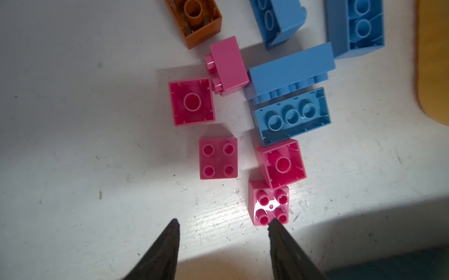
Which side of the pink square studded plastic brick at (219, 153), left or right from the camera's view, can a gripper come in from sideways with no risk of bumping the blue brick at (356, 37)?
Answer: left
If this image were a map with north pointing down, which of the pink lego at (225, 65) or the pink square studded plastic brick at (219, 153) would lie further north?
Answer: the pink square studded plastic brick
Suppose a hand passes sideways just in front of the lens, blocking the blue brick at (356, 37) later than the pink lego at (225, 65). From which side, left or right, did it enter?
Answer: left
